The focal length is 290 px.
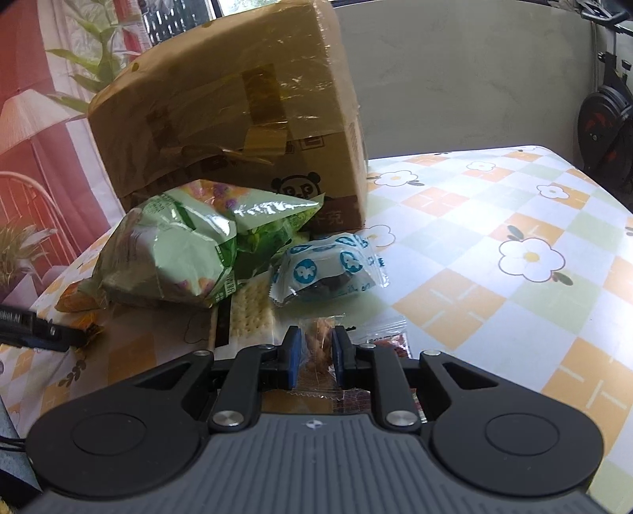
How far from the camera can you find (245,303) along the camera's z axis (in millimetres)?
187

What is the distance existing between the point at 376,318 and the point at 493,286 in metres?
0.085

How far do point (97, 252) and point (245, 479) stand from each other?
60.5cm

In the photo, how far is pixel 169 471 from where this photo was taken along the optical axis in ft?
0.124

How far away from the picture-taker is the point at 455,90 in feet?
3.802

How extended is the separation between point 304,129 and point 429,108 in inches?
52.82

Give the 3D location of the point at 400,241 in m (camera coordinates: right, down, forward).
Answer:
(0.074, -0.019, 0.250)

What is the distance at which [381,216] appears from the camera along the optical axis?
0.970ft

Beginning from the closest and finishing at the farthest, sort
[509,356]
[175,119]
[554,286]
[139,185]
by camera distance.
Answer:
[509,356]
[554,286]
[175,119]
[139,185]

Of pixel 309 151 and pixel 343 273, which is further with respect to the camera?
pixel 309 151

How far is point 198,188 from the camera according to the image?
0.601 feet

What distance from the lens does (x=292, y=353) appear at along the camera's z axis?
102 mm

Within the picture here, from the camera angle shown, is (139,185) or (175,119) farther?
(139,185)

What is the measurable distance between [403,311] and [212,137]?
219 millimetres

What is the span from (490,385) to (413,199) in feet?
0.888

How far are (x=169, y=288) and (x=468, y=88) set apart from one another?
5.160 feet

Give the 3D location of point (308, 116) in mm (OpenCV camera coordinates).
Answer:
(-6, -121, 223)

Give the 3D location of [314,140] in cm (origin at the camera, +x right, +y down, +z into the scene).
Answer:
(-0.1, -10.4, 23.6)

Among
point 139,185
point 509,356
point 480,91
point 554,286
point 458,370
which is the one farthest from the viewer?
point 480,91

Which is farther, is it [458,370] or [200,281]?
[200,281]

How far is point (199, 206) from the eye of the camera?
0.570 ft

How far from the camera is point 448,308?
0.575 ft

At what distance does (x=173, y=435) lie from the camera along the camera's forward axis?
0.047 metres
